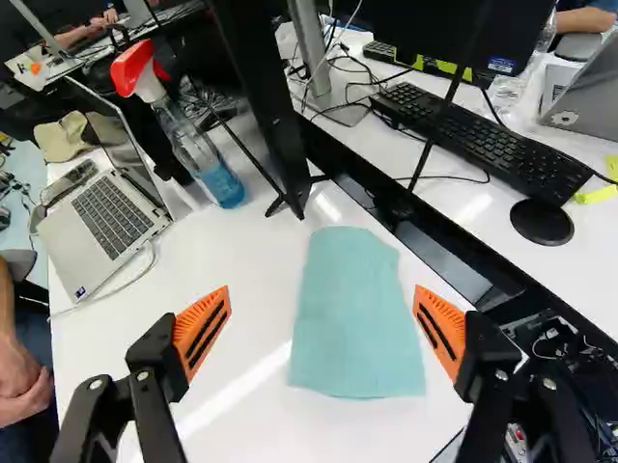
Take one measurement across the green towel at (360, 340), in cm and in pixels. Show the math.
Actual span ≈ 23.1 cm
Edge pixels: (354, 400), (372, 234)
Apparent span = sqrt((372 - 354)^2 + (400 - 234)^2) = 167 px
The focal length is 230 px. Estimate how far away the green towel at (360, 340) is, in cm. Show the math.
Distance = focal length * actual span / apparent span = 230 * 23.1 / 167 = 31.8 cm
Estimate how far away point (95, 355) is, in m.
0.37
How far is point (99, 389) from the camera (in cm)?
9.6
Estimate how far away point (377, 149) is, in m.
0.51
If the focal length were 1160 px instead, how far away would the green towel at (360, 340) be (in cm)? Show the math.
Distance = focal length * actual span / apparent span = 1160 * 23.1 / 167 = 160.5 cm
